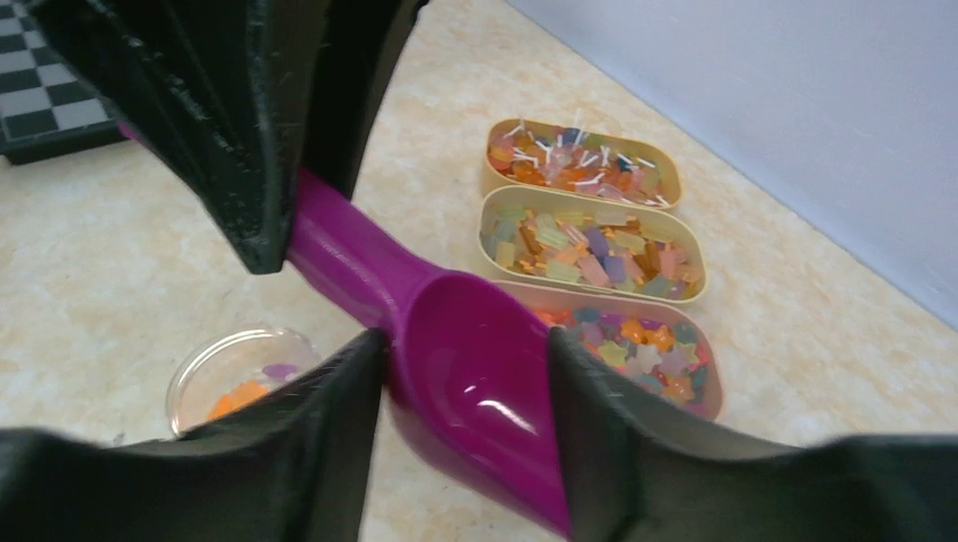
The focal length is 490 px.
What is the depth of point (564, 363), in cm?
12.8
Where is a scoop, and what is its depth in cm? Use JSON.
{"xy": [470, 409], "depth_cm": 13.6}
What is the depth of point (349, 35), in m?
0.127
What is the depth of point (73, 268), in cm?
36.0
